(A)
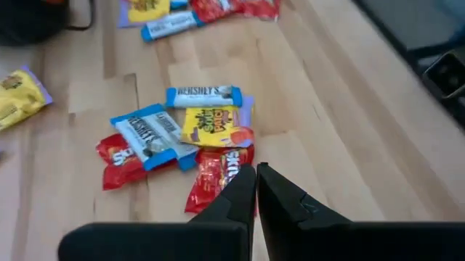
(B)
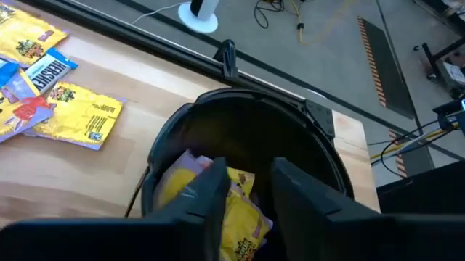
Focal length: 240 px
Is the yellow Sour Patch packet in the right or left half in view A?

left

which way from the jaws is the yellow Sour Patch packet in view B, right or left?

left

